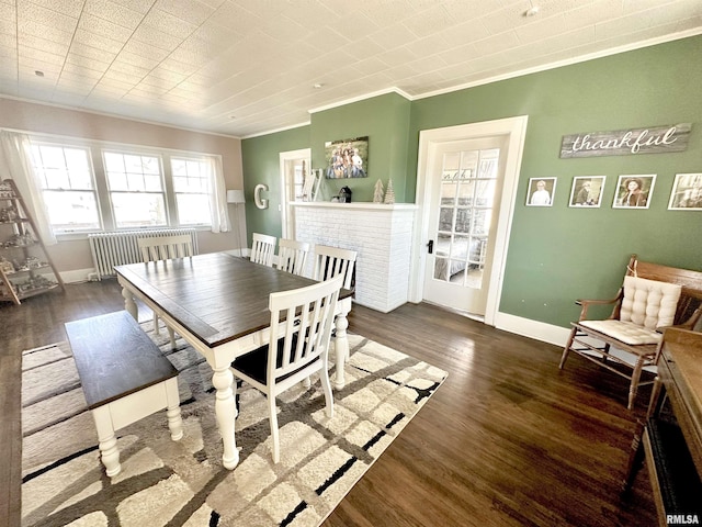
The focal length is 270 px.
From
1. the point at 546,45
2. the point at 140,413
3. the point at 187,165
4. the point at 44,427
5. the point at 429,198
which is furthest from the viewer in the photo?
the point at 187,165

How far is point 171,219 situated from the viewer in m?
5.14

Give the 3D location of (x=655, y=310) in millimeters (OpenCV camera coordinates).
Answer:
(2301, 352, 2068)

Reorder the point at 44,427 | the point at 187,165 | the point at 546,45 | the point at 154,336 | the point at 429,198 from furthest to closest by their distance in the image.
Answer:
the point at 187,165, the point at 429,198, the point at 154,336, the point at 546,45, the point at 44,427

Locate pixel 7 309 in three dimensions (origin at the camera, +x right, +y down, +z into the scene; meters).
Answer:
(-4.10, 0.54, 3.27)

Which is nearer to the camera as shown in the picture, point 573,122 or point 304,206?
point 573,122

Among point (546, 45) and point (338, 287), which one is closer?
point (338, 287)

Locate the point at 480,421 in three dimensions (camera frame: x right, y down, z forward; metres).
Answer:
(0.83, 1.01, 1.75)

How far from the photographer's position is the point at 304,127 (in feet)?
15.0

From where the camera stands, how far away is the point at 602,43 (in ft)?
6.82

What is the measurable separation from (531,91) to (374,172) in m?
1.68

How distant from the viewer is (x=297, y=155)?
189 inches

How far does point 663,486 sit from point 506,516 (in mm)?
610

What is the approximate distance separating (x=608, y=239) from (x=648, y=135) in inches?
32.2

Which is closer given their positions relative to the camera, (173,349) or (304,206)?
(173,349)

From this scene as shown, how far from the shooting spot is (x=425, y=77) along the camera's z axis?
275 cm

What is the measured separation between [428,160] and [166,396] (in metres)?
3.28

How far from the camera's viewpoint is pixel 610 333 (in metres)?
1.99

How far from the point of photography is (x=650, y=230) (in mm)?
2164

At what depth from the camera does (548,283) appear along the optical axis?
2.66 m

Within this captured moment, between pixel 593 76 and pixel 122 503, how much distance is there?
13.5 ft

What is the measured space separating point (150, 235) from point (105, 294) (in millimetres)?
1324

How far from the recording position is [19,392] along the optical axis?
1.90 metres
